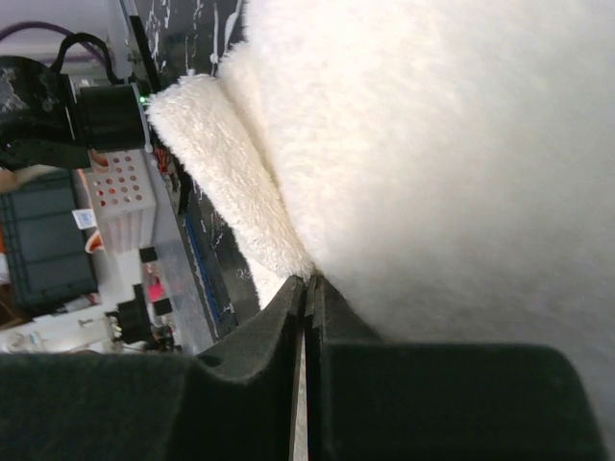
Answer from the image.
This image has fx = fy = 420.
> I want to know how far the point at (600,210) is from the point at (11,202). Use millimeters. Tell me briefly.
Approximately 2715 mm.
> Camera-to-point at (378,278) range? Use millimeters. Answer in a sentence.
It's 117 mm away.
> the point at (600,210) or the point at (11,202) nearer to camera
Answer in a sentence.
The point at (600,210) is nearer the lens.
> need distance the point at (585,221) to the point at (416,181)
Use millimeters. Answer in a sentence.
I get 39 mm.
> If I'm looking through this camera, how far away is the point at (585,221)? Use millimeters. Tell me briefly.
Roughly 67 mm.
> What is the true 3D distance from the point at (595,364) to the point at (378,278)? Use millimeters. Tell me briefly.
approx 57 mm
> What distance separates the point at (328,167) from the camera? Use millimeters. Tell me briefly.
Roughly 122 mm from the viewpoint.
